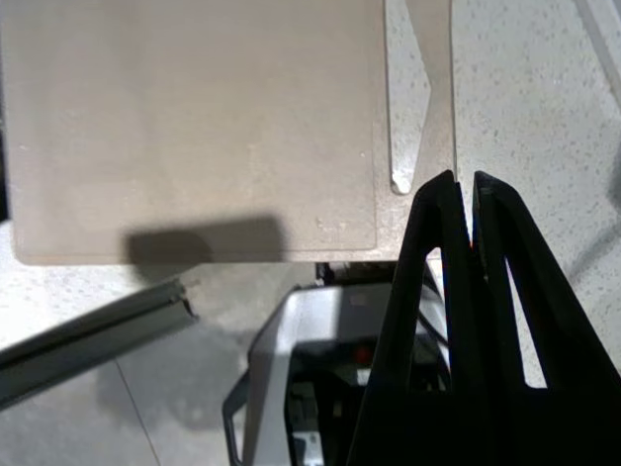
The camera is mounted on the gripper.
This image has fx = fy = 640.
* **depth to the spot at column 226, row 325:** 1.59 m
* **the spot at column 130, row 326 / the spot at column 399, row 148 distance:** 1.01 m
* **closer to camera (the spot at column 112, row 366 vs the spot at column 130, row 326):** the spot at column 130, row 326
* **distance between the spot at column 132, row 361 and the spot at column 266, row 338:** 0.60 m
